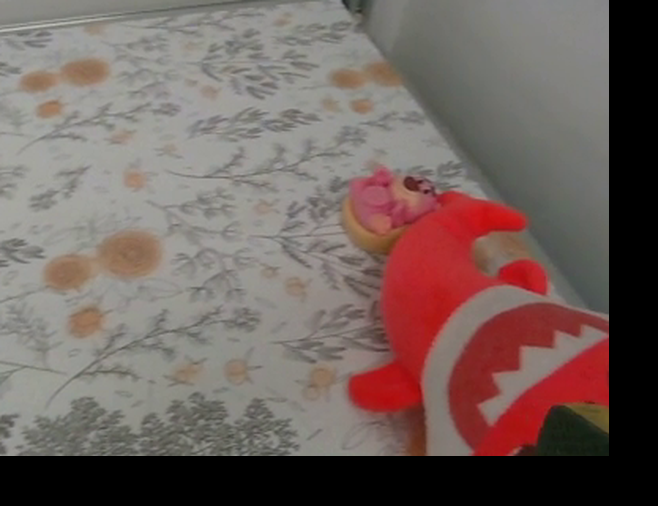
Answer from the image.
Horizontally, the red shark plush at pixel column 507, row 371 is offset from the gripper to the right.
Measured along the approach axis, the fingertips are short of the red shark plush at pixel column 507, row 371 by 14.0 cm.
